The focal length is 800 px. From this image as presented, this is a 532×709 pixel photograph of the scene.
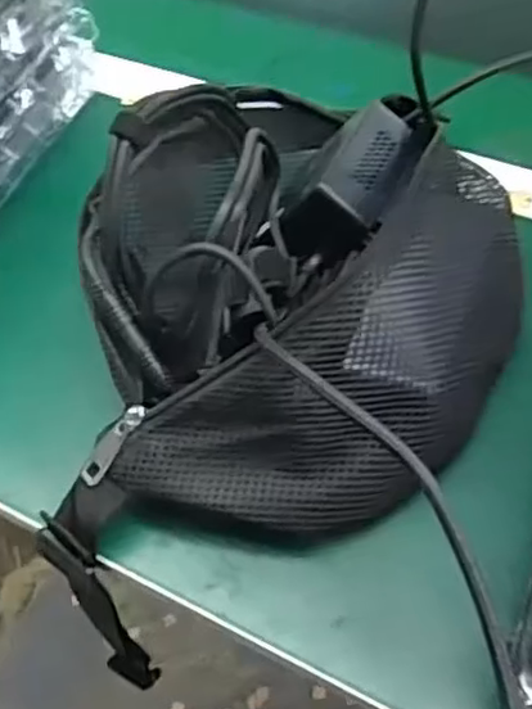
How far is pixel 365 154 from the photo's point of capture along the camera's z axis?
41.5 cm

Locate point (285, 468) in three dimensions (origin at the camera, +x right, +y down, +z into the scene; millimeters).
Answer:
(9, 52, 362)

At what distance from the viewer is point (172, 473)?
37.3 cm

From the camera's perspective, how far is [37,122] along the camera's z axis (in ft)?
1.78

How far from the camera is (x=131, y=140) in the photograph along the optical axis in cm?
37.7

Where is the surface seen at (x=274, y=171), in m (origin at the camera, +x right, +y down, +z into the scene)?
(0.005, -0.106, 0.467)

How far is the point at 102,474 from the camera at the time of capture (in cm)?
37.8

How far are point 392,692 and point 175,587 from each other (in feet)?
0.36

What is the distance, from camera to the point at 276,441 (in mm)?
359

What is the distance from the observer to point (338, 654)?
35.8cm

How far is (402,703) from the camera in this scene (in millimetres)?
342

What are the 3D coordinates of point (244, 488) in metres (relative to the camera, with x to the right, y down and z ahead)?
(-0.010, 0.062, 0.368)

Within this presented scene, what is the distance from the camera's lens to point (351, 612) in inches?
14.43

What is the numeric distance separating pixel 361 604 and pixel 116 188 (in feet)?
0.75
